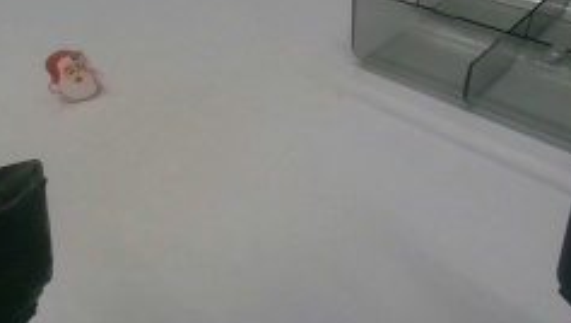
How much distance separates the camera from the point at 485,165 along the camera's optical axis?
0.218 metres

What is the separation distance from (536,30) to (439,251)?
0.148 m

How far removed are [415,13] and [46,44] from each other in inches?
8.42

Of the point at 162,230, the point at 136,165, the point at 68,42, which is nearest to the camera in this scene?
the point at 162,230

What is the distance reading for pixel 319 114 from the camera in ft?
0.809

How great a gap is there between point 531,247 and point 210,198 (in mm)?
117

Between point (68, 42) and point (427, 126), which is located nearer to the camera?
point (427, 126)

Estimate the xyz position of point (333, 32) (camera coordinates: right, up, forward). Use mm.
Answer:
(27, 74, 302)

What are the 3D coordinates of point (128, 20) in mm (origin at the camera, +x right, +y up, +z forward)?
(-99, 89, 323)

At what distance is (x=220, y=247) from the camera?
0.189 meters

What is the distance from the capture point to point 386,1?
0.233 m

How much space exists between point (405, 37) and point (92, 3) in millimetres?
217

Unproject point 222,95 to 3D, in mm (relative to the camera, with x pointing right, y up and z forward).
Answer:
(-32, 33, 260)

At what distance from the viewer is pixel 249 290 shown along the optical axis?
17.6 cm

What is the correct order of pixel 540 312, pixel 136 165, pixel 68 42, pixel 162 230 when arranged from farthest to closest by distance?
pixel 68 42 → pixel 136 165 → pixel 162 230 → pixel 540 312

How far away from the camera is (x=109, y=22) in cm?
32.2

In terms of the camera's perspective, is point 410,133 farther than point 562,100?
Yes

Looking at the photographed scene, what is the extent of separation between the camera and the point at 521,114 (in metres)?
0.223

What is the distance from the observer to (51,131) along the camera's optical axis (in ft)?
0.795

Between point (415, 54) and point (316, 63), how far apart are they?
0.056 m

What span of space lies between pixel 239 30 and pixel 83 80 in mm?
100

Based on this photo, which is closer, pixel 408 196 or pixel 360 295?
pixel 360 295

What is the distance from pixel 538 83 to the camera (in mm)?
207
